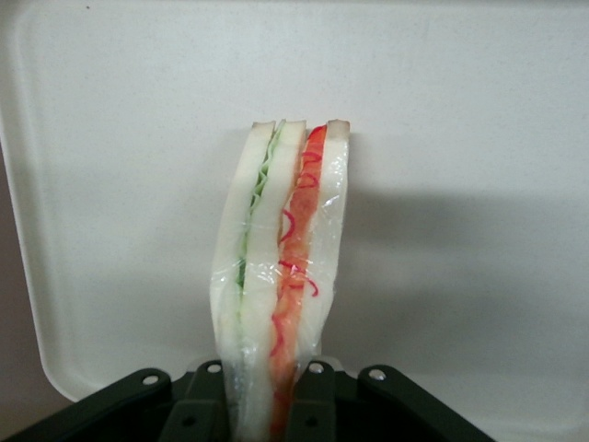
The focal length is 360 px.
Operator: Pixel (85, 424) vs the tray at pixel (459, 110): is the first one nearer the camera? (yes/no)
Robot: yes
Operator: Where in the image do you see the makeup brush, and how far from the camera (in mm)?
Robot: makeup brush not visible
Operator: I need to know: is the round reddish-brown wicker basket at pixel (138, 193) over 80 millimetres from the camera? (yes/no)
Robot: not in this picture
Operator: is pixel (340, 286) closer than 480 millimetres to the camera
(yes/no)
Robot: yes
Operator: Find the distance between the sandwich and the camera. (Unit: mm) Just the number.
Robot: 126
